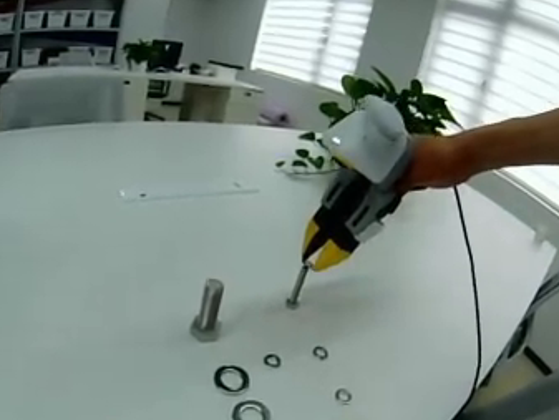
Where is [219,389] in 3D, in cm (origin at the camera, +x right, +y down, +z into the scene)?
(-5.2, 16.4, 29.0)

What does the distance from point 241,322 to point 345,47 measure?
366.0 centimetres

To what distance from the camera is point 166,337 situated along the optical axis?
12.91 inches

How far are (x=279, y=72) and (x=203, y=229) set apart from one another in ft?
13.427

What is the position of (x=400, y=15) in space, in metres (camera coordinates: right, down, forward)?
(1.187, -1.872, 2.834)

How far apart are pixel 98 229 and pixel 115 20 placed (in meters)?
5.454

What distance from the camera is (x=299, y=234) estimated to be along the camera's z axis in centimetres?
63.0

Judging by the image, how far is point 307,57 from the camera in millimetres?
3854

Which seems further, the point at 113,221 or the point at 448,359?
the point at 113,221

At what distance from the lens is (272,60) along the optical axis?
14.157 ft

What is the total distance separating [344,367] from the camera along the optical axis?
36.1cm

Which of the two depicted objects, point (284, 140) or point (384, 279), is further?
point (284, 140)

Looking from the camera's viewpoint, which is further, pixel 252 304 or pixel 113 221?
pixel 113 221

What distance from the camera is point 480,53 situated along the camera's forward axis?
233.3 centimetres

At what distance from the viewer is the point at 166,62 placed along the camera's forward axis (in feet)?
12.397

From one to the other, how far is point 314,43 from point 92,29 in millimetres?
3270

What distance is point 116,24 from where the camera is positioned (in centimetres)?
449.4

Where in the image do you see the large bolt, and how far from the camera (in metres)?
(209,306), 0.329 metres
